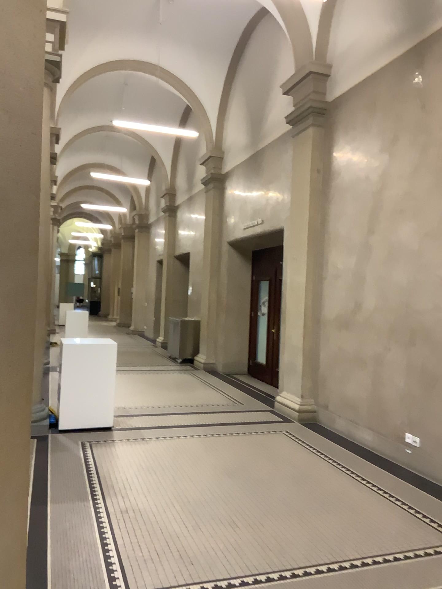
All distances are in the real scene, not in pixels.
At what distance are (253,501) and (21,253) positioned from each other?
3035mm

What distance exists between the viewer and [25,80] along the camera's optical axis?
5.18ft

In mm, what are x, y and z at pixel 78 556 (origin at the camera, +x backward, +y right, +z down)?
(-2955, -849, 1610)

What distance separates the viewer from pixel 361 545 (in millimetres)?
3234

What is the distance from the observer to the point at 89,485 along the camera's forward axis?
13.1 ft

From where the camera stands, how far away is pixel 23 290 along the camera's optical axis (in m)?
1.56

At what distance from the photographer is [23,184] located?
61.3 inches

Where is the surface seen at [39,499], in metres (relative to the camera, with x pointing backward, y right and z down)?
(-3.70, -1.36, 1.58)

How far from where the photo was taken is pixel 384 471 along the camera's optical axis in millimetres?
4727

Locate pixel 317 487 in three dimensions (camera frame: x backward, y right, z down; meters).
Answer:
(-4.18, 0.83, 1.69)

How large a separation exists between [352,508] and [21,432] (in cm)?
308

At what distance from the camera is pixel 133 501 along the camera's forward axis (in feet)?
12.3

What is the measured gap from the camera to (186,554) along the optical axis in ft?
9.98

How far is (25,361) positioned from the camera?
1.58m

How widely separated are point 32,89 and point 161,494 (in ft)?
10.6
